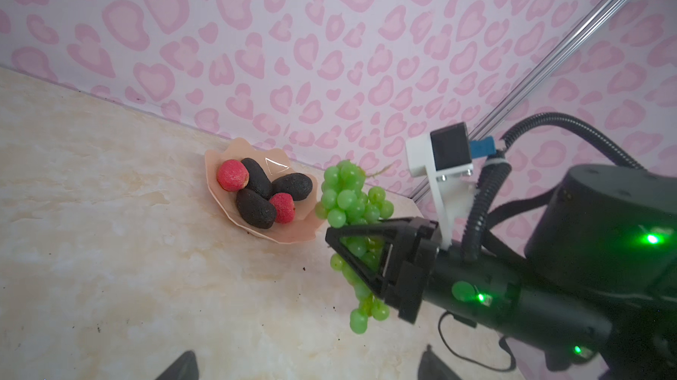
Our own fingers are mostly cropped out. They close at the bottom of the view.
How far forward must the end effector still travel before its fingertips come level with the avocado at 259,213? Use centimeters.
Around 34.6 centimeters to go.
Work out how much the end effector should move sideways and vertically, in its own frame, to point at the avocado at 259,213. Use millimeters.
To line the gripper up with the avocado at 259,213 in its own frame, it should move 79 millimeters to the left and 101 millimeters down.
